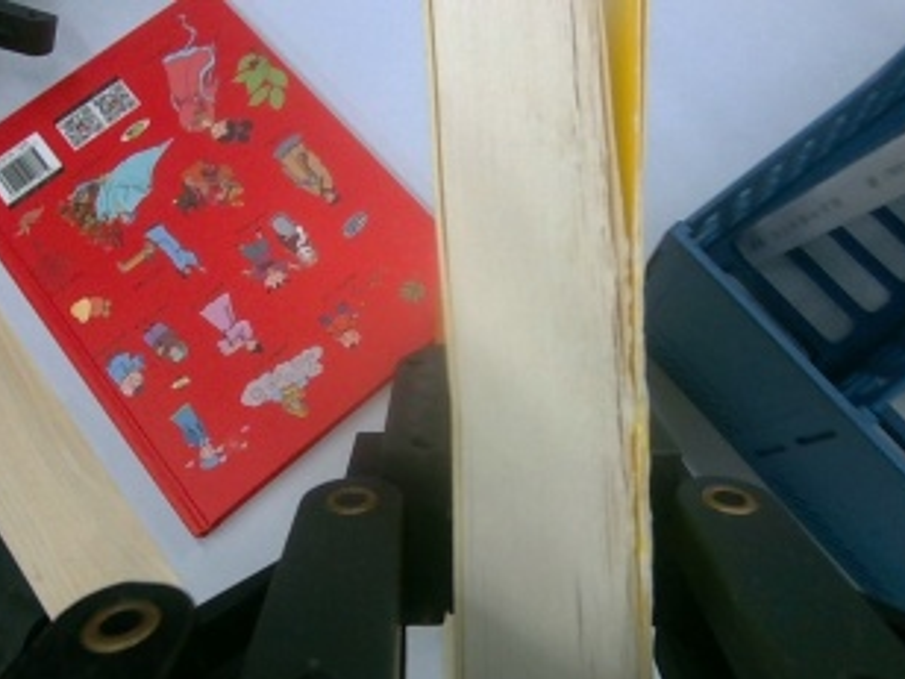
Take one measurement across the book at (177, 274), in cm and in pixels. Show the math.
Real span ~ 17.4 cm
Endpoints: (68, 352), (363, 144)
Apparent span = sqrt((363 - 68)**2 + (352 - 144)**2) = 361 px
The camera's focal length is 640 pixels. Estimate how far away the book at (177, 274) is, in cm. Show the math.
Distance = focal length * real span / apparent span = 640 * 17.4 / 361 = 30.8 cm
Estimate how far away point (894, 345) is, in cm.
25.9
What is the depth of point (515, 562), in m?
0.07
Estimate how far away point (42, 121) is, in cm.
33.5
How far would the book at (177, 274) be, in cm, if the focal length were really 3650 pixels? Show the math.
Distance = focal length * real span / apparent span = 3650 * 17.4 / 361 = 175.9 cm
